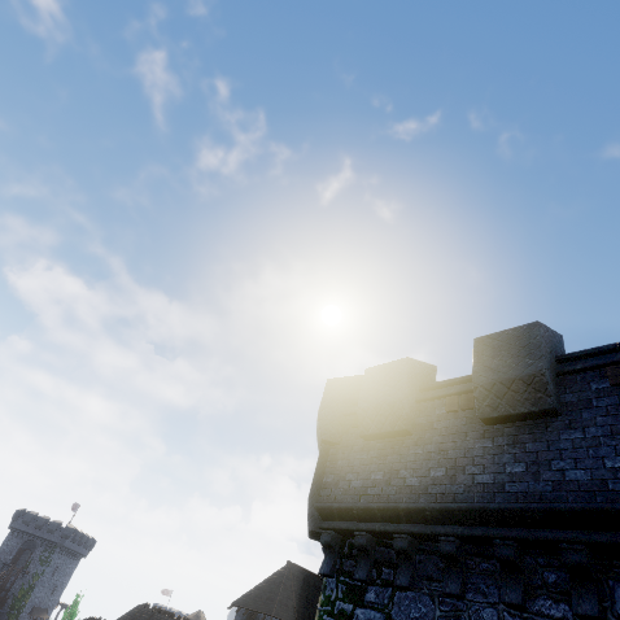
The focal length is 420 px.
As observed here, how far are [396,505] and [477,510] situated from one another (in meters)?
1.69

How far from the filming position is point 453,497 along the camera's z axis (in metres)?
7.77

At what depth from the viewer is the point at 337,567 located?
913cm

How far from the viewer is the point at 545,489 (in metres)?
6.79

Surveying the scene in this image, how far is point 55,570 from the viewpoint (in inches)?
2778

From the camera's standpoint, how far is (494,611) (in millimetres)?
6691

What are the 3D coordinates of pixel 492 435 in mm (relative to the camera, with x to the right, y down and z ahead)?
(3437, 2387, 7983)

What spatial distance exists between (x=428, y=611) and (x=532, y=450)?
3324 mm

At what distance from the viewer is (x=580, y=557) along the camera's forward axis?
6074 mm

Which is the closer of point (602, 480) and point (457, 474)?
point (602, 480)

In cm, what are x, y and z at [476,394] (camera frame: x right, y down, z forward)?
(325, 168, 822)

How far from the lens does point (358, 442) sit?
1028cm

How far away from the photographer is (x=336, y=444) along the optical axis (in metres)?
10.7

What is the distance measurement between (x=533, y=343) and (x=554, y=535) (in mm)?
3212

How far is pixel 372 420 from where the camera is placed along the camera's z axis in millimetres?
9851

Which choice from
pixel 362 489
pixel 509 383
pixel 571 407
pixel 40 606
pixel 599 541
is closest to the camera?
pixel 599 541

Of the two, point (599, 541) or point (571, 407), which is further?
point (571, 407)

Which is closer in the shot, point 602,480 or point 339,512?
point 602,480

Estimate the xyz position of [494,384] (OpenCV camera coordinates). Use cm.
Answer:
(351, 144, 803)

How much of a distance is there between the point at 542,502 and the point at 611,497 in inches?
37.0

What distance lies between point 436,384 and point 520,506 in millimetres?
3251

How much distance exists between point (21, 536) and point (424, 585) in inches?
3518

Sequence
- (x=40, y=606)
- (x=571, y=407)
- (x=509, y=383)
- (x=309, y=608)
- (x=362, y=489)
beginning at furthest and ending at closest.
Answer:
(x=40, y=606), (x=309, y=608), (x=362, y=489), (x=509, y=383), (x=571, y=407)
